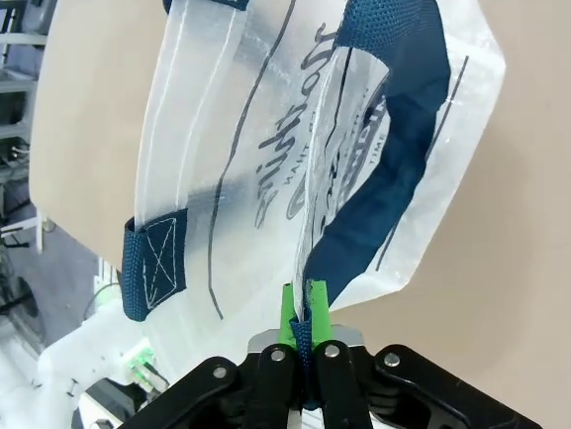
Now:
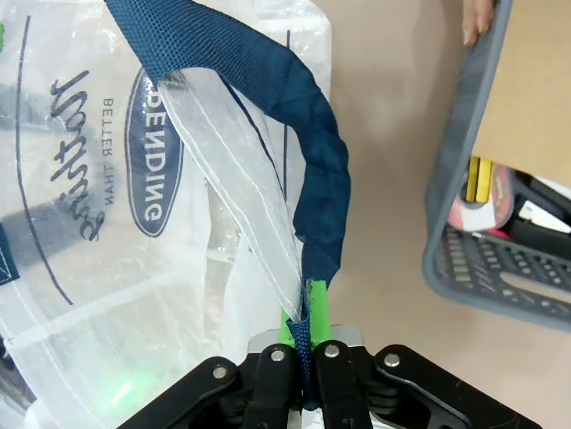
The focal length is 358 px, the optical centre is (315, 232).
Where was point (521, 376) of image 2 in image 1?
[522, 395]
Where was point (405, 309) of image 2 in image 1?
[417, 308]
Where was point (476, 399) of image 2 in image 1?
on the gripper
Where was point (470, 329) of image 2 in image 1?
[479, 338]
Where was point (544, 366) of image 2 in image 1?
[547, 388]
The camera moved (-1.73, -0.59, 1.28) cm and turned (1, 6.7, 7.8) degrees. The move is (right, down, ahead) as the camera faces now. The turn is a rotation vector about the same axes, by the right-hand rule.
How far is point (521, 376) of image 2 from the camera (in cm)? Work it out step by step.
In image 1: (522, 395)
Lens distortion: too large to triangulate
Depth by eye ≈ 34.6 cm
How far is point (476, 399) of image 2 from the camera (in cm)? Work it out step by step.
In image 1: it moves with the camera, so can't triangulate
Depth by eye ≈ 8.2 cm
